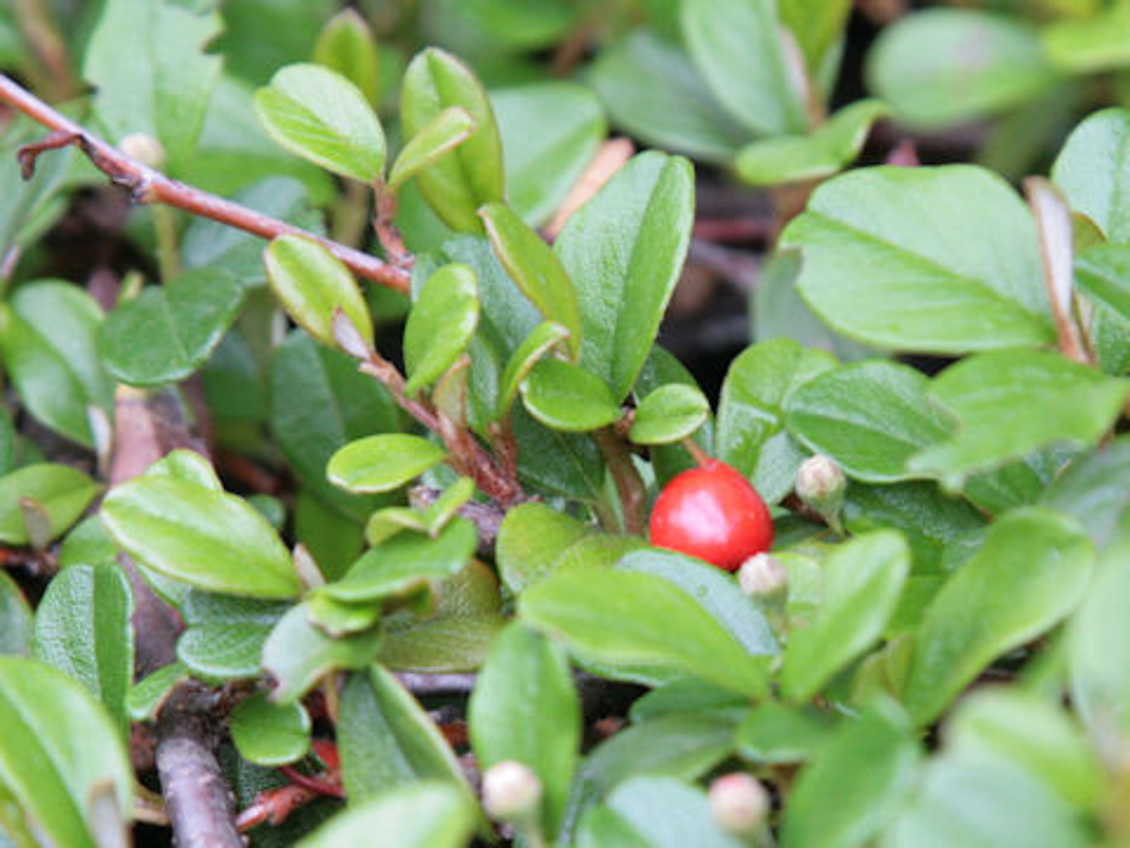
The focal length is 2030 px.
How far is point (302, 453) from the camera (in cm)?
15.1
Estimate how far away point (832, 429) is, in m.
0.124
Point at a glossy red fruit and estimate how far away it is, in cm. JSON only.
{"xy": [712, 517], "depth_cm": 12.1}
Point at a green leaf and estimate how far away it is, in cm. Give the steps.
Location: (924, 260)
Endpoints: (787, 229), (1044, 290)
Span in pixels = √((1044 - 787)² + (290 - 229)²) = 264 px
Actual span ≈ 1.5 cm
Depth = focal length · actual span / span in pixels = 2030 · 1.5 / 264 = 11.5 cm
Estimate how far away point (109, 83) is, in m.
0.159
